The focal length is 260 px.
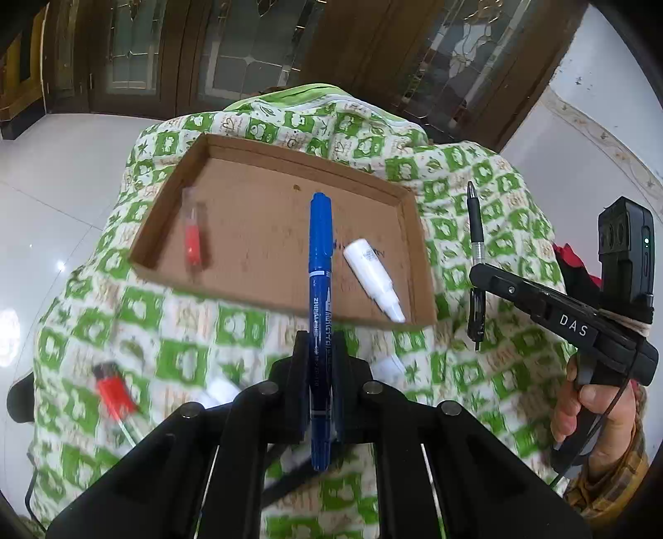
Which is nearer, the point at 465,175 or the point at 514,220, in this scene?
the point at 514,220

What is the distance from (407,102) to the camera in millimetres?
871

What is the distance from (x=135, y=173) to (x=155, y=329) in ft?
0.92

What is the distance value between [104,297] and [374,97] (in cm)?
113.6

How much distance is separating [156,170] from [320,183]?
0.24m

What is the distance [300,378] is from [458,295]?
0.29 metres

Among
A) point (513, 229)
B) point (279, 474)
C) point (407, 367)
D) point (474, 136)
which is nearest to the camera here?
point (279, 474)

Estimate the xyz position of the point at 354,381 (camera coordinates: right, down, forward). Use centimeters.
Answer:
(1.2, 3.8, 8.4)

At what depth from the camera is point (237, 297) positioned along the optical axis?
0.654ft

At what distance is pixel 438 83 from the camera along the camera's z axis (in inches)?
30.07

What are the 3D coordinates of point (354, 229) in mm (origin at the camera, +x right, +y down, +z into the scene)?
(43, -54, 313)

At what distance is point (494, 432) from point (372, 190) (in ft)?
1.12

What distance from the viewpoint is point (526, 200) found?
0.28 meters

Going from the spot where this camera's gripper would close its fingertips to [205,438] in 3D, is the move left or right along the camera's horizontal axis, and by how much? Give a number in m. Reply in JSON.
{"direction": "left", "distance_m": 0.034}

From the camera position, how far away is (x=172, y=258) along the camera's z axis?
21.6 centimetres

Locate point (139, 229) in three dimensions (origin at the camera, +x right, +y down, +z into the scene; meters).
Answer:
(-0.156, -0.037, 0.180)

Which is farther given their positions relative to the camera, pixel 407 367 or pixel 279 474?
pixel 407 367

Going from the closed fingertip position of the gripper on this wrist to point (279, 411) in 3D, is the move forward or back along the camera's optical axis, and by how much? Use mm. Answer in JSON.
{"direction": "back", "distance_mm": 58}

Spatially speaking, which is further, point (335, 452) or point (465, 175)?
point (465, 175)

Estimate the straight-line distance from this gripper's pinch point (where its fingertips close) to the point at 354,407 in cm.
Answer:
5.9

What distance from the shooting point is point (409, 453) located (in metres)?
0.05

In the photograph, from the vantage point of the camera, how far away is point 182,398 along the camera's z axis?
0.16m

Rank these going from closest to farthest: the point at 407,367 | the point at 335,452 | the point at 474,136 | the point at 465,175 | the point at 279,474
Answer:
the point at 279,474
the point at 335,452
the point at 407,367
the point at 465,175
the point at 474,136

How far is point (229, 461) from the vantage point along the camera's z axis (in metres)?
0.05

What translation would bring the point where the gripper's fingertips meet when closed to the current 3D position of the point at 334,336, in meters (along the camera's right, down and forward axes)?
(0.007, -0.006, -0.018)

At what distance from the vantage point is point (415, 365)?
0.817 ft

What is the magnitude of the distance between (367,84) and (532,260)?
957 millimetres
